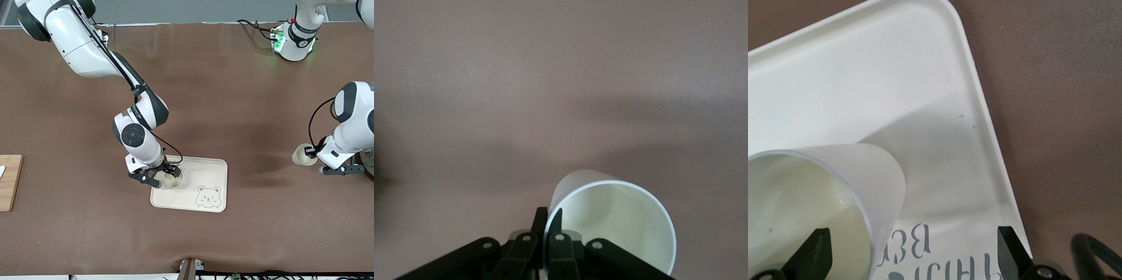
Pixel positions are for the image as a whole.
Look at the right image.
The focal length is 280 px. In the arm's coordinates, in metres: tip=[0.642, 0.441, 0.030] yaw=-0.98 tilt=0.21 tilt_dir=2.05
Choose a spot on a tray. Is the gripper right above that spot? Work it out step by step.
Tray: at (843, 83)
Where the gripper would land: (925, 212)
Error right in the picture ≈ -0.056 m
Error up in the picture ≈ 0.088 m
Picture right, in the arm's axes = (cos(yaw), sin(yaw)) = (cos(-0.98), sin(-0.98)) = (0.557, -0.830)
Picture up, in the arm's axes = (-sin(yaw), cos(yaw)) = (0.830, 0.557)
Move = error right · picture right + error up · picture up = -0.056 · (0.557, -0.830) + 0.088 · (0.830, 0.557) = (0.042, 0.095) m
Goal = tip + move = (0.642, 0.441) + (0.042, 0.095) = (0.684, 0.536) m
Length of the move = √(0.042² + 0.095²) = 0.104 m
Lined up (within 0.02 m)? 0.104 ≥ 0.02, so no
